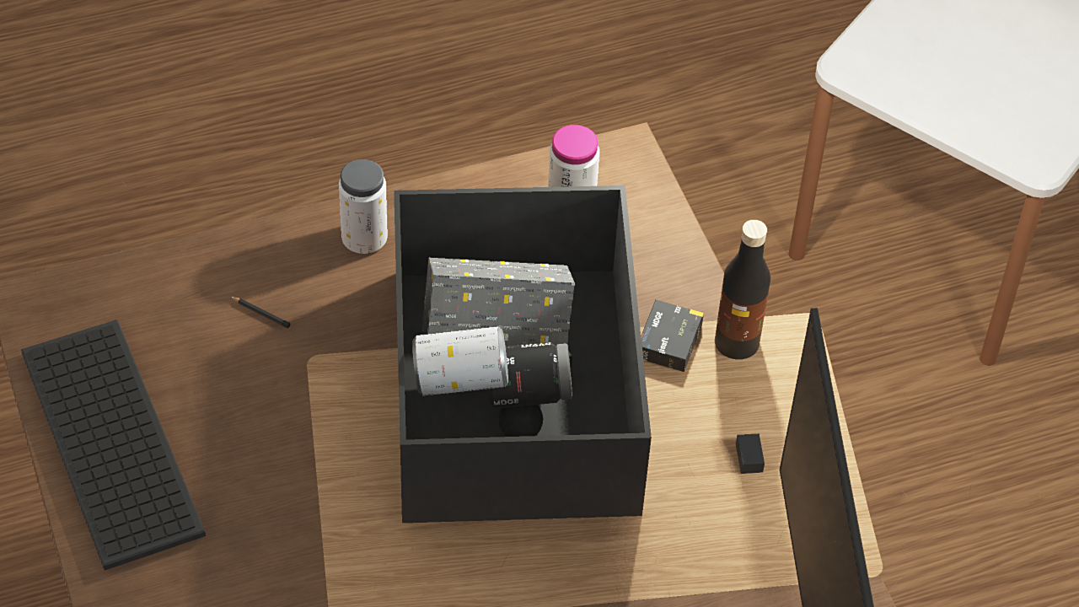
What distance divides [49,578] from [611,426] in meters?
1.101

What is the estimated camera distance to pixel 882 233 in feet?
13.801

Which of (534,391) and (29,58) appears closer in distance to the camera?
(534,391)

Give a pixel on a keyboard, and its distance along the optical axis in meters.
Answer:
(112,444), 3.021 meters

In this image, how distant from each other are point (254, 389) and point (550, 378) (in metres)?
0.404

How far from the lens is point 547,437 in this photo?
2858 millimetres

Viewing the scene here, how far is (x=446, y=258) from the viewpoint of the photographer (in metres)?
3.195

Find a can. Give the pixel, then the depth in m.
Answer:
[460,361], 2.903 m

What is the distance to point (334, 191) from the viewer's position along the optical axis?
166.44 inches

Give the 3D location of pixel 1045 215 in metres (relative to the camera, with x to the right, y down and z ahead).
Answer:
(0.897, -0.156, 4.245)

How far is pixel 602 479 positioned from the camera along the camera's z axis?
2.926 m

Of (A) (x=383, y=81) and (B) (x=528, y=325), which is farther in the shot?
(A) (x=383, y=81)

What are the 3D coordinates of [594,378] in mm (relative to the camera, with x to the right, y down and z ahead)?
(72, 98, 3122)

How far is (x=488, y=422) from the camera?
3073 mm

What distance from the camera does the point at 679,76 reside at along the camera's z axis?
4428 millimetres

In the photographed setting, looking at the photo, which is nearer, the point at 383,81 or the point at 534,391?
the point at 534,391

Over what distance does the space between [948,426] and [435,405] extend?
1.187 m

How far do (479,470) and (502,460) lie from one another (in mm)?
34

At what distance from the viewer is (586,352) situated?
10.329ft
